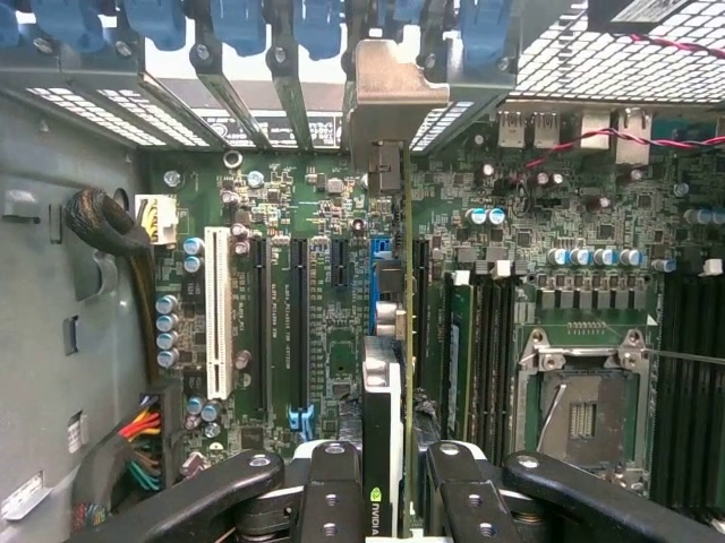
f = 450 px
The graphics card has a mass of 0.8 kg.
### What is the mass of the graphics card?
The graphics card has a mass of 0.8 kg.

### Does the gpu near (384, 396) lie farther from the camera than the motherboard near (330, 226)?
no

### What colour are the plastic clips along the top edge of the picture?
Blue

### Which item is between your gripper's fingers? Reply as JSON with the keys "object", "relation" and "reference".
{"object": "graphics card", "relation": "between", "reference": "gripper fingers"}

### If I drew a straight line from point (304, 17) to the motherboard near (330, 226), how long would it be (centimetres)? Leave out the unit.
13

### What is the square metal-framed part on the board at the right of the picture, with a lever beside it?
A processor socket

